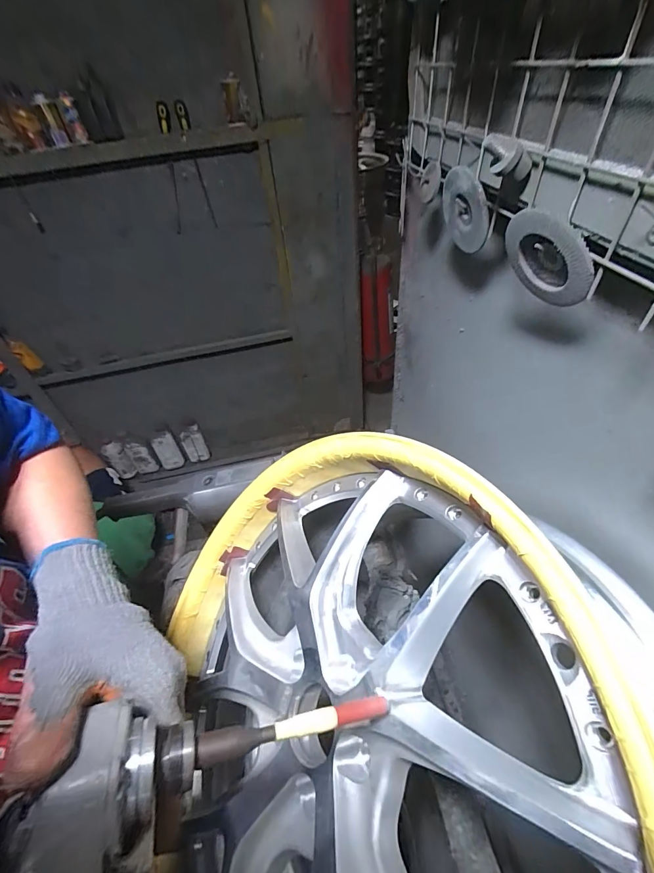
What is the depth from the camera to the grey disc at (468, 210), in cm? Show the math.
Edges: (459, 166), (471, 254)
Actual span across the line of sight: about 11.6 cm
Span in the image = sqrt((471 - 459)^2 + (254 - 166)^2) = 89 px
Focal length: about 370 px
Depth = focal length * actual span / span in the image = 370 * 11.6 / 89 = 48.2 cm
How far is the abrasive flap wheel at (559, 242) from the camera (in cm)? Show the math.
Edges: (549, 214), (550, 305)
Actual span across the line of sight: about 8.8 cm
Span in the image = sqrt((550 - 549)^2 + (305 - 214)^2) = 91 px
Depth = focal length * actual span / span in the image = 370 * 8.8 / 91 = 35.8 cm
